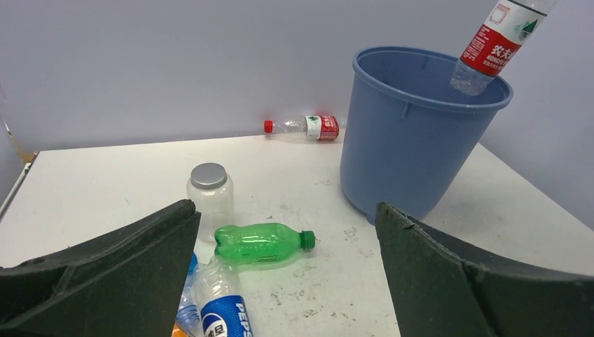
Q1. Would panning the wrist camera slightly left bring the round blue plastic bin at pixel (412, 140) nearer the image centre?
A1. No

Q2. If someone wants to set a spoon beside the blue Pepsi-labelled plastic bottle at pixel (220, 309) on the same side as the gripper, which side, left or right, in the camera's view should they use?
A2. Right

